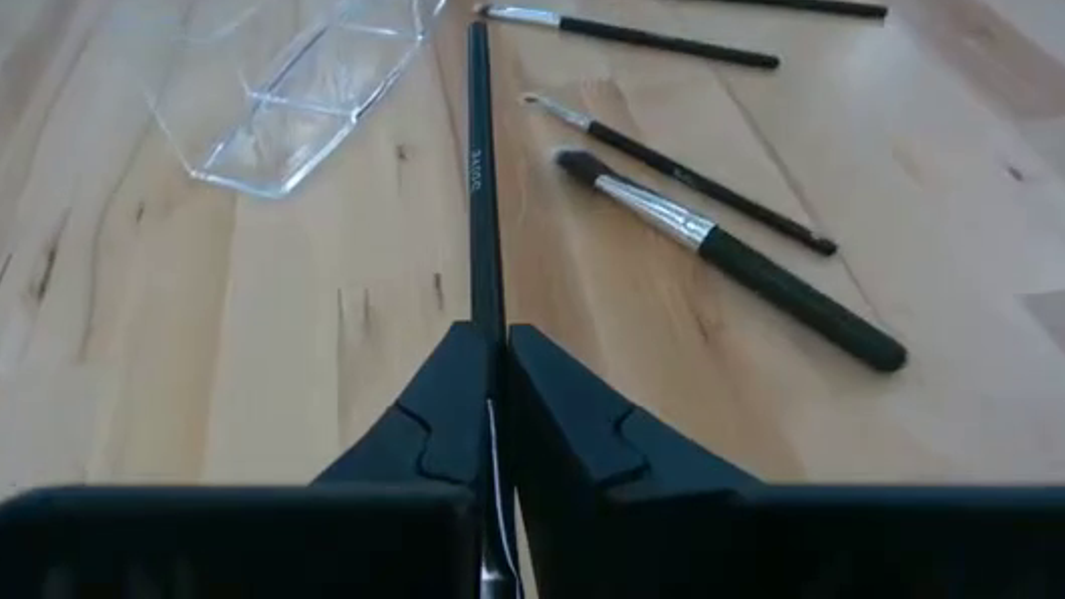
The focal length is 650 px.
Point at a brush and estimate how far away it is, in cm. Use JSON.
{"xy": [857, 336], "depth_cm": 19.9}
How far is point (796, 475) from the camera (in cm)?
18.0
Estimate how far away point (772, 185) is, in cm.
24.9
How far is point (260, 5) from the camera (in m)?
0.398
